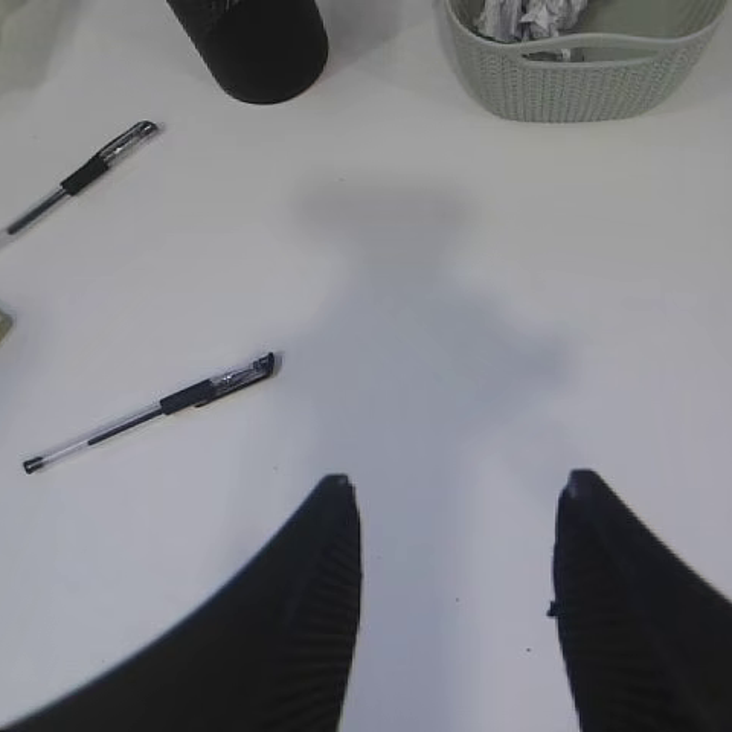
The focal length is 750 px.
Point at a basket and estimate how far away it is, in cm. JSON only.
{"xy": [636, 46], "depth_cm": 37.8}
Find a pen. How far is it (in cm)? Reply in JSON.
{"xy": [217, 388], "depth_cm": 42.8}
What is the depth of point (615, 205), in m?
0.45
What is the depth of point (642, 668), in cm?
7.3
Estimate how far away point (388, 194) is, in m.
0.46
